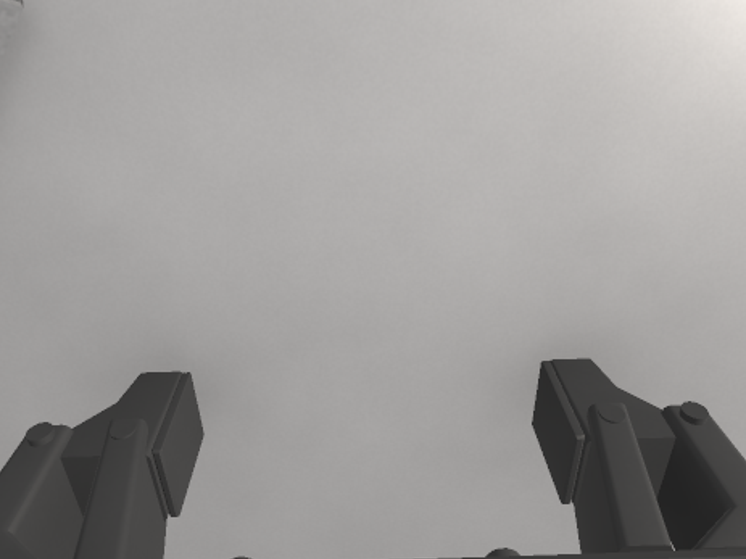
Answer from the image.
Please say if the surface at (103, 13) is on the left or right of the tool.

Left

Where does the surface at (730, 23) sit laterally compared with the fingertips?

Right: 6.7 centimeters

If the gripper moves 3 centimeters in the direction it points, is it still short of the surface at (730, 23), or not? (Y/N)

N

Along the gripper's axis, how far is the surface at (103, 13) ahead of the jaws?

1.6 centimeters

